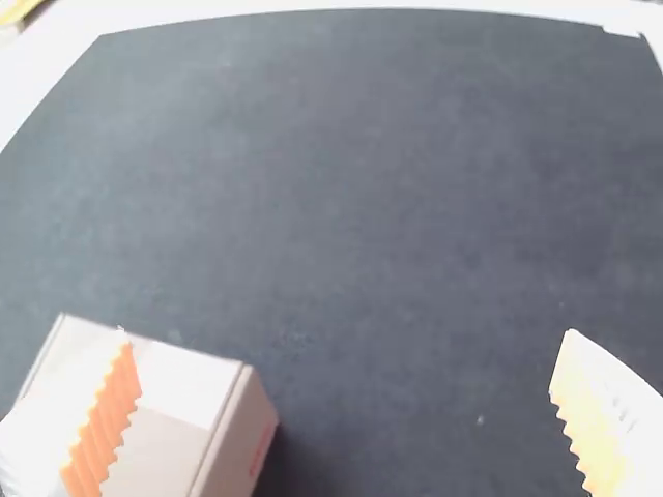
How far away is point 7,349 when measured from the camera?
0.50 metres

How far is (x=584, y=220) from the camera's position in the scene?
51.5 centimetres

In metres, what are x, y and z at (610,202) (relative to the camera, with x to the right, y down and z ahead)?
(0.280, -0.060, 0.525)

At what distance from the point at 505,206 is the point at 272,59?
42.0 cm

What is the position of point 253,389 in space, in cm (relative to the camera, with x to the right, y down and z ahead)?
(-5.7, 8.5, 36.7)

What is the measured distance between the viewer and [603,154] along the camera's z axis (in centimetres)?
57.0

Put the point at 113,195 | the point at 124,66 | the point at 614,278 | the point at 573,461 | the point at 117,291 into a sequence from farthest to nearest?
the point at 124,66, the point at 113,195, the point at 117,291, the point at 614,278, the point at 573,461

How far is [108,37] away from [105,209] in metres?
0.54

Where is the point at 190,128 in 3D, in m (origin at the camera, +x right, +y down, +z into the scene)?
(-0.190, -0.168, 0.688)

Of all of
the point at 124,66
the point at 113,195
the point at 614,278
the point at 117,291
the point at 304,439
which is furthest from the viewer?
the point at 124,66

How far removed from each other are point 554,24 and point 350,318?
1.989ft

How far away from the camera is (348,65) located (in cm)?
73.4

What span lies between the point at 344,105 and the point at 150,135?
0.25 meters

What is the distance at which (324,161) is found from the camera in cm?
61.3

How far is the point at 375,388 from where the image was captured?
1.428 ft

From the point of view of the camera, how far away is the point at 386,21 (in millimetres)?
809

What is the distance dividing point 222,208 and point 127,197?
0.13 meters

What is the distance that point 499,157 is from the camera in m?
0.58

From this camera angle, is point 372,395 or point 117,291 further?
point 117,291

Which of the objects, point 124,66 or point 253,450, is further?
point 124,66

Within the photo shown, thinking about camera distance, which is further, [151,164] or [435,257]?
[151,164]

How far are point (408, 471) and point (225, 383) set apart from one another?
0.15 metres

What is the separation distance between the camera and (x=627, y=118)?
606 mm
